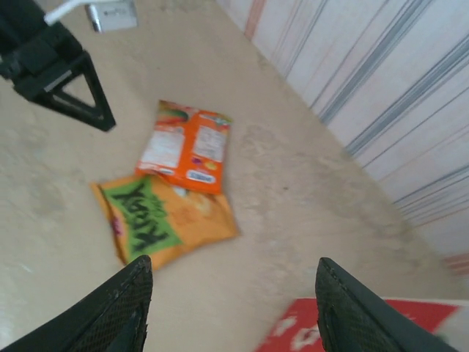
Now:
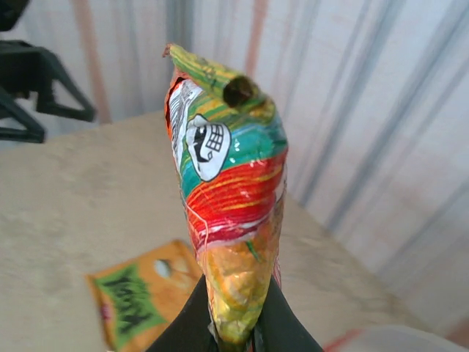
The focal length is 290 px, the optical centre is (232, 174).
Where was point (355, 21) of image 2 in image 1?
out of view
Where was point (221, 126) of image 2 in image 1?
moved
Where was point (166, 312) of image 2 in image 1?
[184, 234]
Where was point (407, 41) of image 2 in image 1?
out of view
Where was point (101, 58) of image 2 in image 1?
out of view
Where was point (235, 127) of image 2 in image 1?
moved
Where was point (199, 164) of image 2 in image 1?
moved
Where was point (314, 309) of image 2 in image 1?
[329, 233]
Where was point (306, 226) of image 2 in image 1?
[328, 146]
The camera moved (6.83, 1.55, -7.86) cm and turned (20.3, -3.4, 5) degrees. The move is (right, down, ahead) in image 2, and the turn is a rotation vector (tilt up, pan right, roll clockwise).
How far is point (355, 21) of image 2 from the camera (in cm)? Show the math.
In image 1: out of view, so can't triangulate
Depth ≈ 44.5 cm
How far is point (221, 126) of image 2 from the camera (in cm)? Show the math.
In image 1: it moved, so can't triangulate
Depth ≈ 6.5 cm
